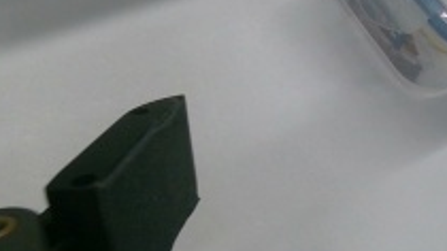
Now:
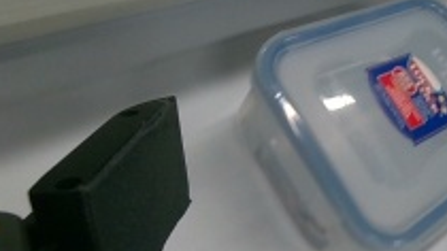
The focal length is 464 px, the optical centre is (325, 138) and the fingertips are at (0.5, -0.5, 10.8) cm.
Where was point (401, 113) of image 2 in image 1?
out of view
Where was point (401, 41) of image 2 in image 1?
out of view
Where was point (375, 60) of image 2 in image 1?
out of view
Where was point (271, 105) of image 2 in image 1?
out of view
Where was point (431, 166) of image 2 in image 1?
out of view
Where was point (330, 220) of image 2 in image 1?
[418, 19]
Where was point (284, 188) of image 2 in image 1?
[376, 23]
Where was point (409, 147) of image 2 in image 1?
out of view
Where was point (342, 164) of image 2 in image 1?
out of view
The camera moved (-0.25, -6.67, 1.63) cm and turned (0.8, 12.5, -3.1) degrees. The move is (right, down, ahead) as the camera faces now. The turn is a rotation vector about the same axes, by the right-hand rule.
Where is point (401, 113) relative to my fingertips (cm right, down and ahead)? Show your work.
Same point in image 1: out of view, so can't triangulate
Depth ~ 18.2 cm
Right of the camera = (x - centre x) * depth / focal length = (401 - 325) * 18.2 / 464 = 3.0 cm
Down from the camera = (y - centre y) * depth / focal length = (113 - 138) * 18.2 / 464 = -1.0 cm
From the fingertips = (right, down, depth) - fingertips = (3.0, -1.0, 18.2) - (0.5, -0.5, 10.8) = (2.5, -0.5, 7.4) cm
Between the fingers? no
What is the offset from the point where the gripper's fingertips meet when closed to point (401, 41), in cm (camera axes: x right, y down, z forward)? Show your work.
Same point in image 1: out of view, so can't triangulate
Depth ~ 20.3 cm
Right of the camera = (x - centre x) * depth / focal length = (401 - 325) * 20.3 / 464 = 3.3 cm
Down from the camera = (y - centre y) * depth / focal length = (41 - 138) * 20.3 / 464 = -4.2 cm
From the fingertips = (right, down, depth) - fingertips = (3.3, -4.2, 20.3) - (0.5, -0.5, 10.8) = (2.8, -3.7, 9.5) cm
Between the fingers? no
